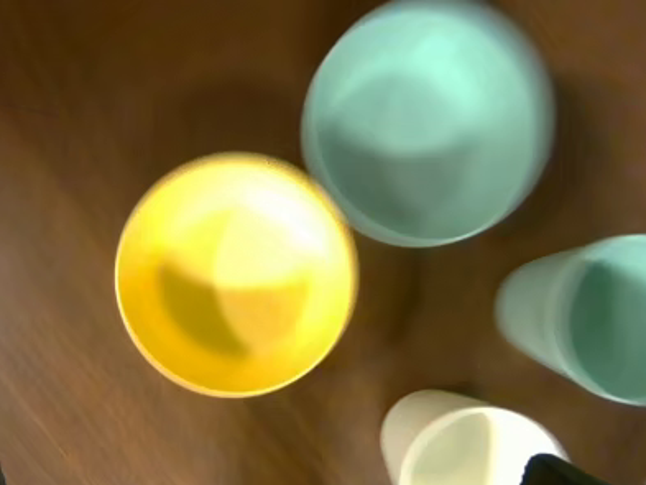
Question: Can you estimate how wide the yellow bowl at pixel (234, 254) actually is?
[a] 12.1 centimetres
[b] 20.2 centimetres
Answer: [a] 12.1 centimetres

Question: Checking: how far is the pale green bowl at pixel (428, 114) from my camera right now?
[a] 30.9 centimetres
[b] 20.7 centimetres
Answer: [a] 30.9 centimetres

